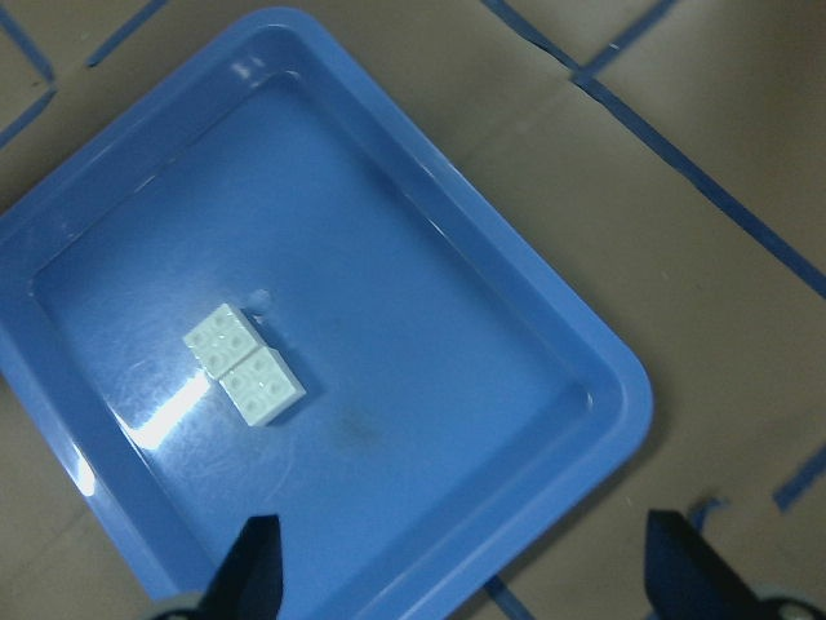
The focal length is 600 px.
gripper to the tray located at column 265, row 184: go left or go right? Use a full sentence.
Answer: Relative to the gripper, the tray located at column 265, row 184 is on the left.
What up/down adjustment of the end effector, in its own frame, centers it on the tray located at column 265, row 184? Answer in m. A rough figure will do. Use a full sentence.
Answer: For the arm to point straight at the tray located at column 265, row 184, its up/down shift in the tool frame is 0.12 m up.
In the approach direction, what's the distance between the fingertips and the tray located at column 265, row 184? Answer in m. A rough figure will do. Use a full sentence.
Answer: To be level with the tray located at column 265, row 184, the gripper must still advance 0.22 m.
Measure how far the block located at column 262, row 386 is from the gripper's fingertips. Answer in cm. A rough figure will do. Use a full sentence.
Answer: The block located at column 262, row 386 lies roughly 19 cm from the fingertips.
